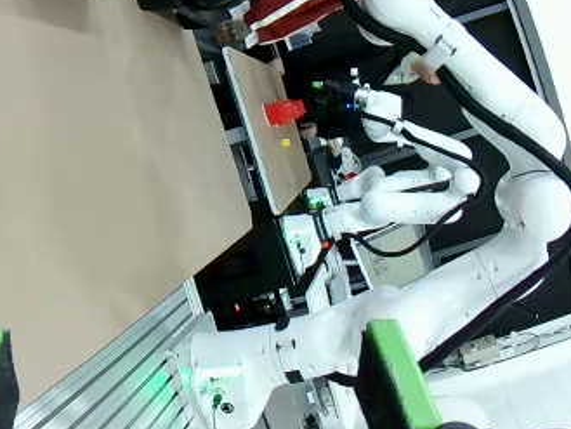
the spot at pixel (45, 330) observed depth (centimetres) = 47.4
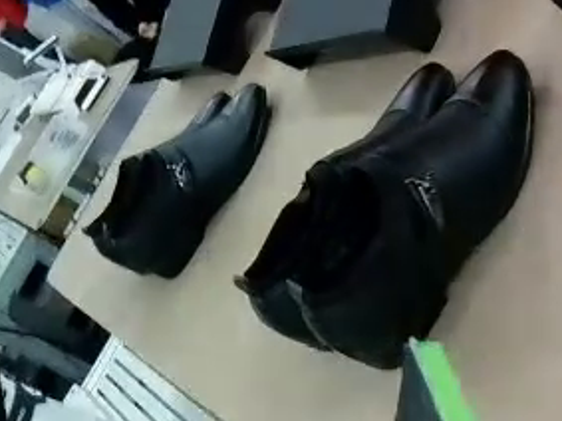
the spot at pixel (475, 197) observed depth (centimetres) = 50.7
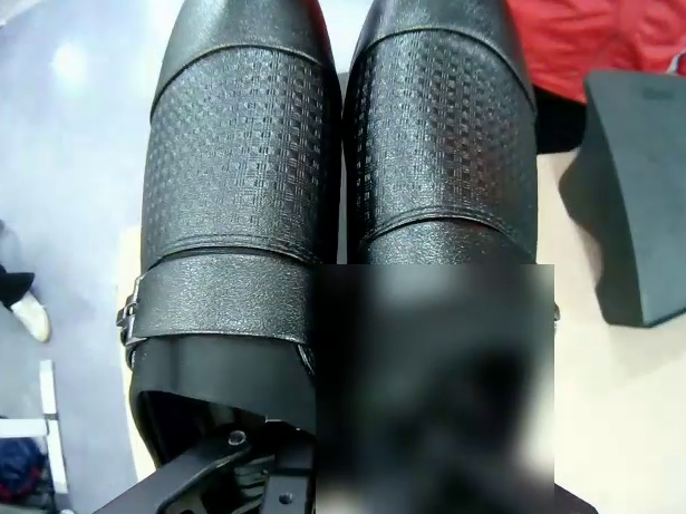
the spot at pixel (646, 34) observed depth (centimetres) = 35.0
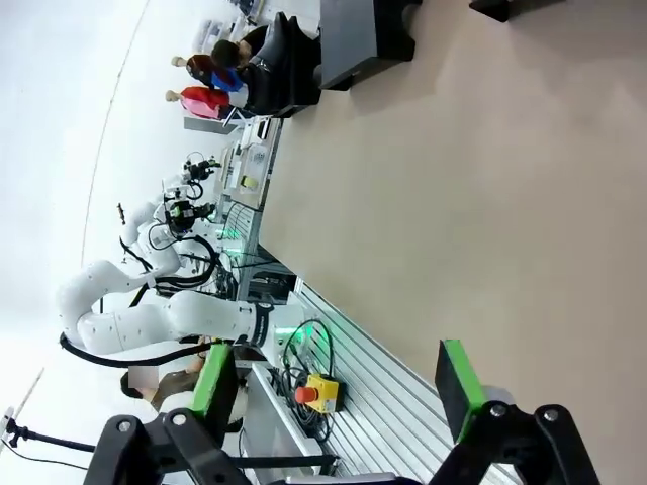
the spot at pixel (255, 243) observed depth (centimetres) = 202.2
